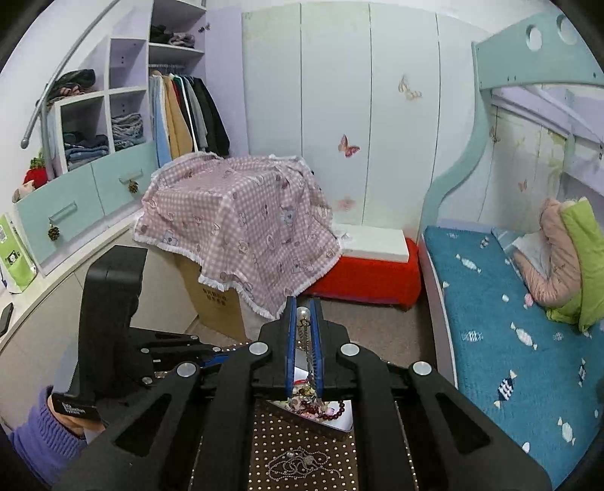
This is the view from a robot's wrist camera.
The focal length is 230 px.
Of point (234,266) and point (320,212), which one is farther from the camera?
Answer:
point (320,212)
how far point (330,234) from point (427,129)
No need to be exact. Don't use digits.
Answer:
eighty-three centimetres
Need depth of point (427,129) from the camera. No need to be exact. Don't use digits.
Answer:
one hundred five centimetres
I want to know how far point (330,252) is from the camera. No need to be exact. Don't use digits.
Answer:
one hundred twenty-three centimetres
